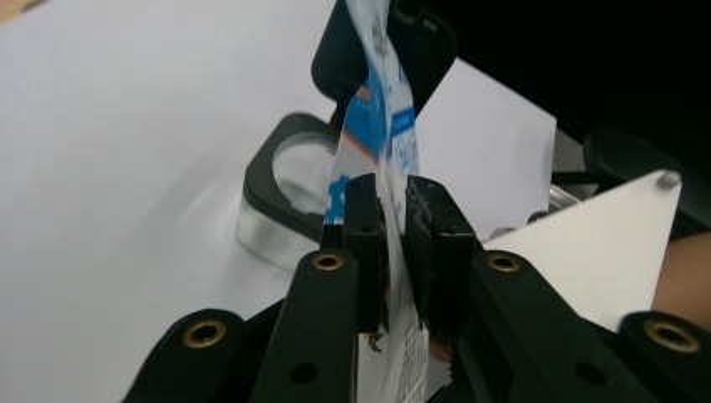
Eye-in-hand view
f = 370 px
**Report the depth value at the point at (591, 212).
A. 2.8 inches B. 9.6 inches C. 5.2 inches**
C

**Relative to the camera, is the point at (601, 272) nearer than the point at (441, 167)?
A. Yes B. No**
A

**Estimate the camera's range to the point at (262, 74).
A. 13.7 inches B. 7.6 inches**
A

**In this picture, how far from the camera is the point at (456, 224)?
A. 3.2 inches B. 2.0 inches**
A

**Judging by depth only, is the point at (294, 59) nearer to the viewer than the point at (71, 104)?
A. Yes B. No**
B

**Report the point-to-point distance between the point at (601, 272) and the point at (262, 74).
A. 20.8 inches B. 12.6 inches C. 7.6 inches**
B

